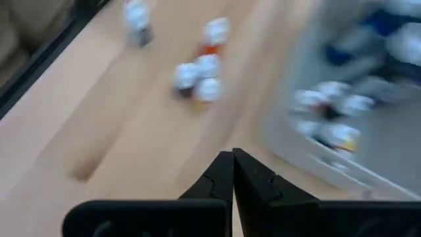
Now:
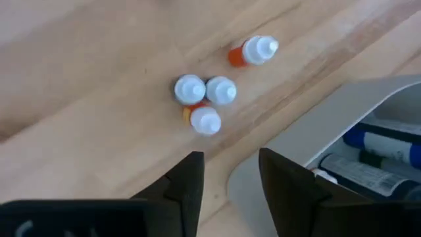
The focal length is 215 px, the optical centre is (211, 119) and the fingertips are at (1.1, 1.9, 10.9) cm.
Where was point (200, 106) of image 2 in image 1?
[198, 84]
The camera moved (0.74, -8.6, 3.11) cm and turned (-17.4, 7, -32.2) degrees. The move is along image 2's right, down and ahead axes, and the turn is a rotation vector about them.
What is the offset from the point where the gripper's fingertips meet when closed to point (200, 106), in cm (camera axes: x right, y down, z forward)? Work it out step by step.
Match in image 1: (198, 84)
Lens distortion: small
With the camera's turn undone = (198, 84) rotated by (17.4, -7, 32.2) degrees = (212, 4)
Parallax in y = 4 - 106 = -102 px
Pixels from centre = 4 - 119 = -115 px
Depth = (focal length * move down - pixels from centre * move ahead) / parallax = (215 * (-8.6) - (-115) * 3.11) / (-102) = (-1849 - (-357.65)) / (-102) = -1491.35 / (-102) = 14.6 cm
Right of the camera = (x - centre x) * depth / focal length = (200 - 211) * 14.6 / 215 = -0.7 cm
Down from the camera = (y - centre y) * depth / focal length = (106 - 119) * 14.6 / 215 = -0.9 cm
Offset = (right, down, depth) - fingertips = (-0.7, -0.9, 14.6) - (1.1, 1.9, 10.9) = (-1.8, -2.8, 3.7) cm
Would the fingertips close on that exact spot? no
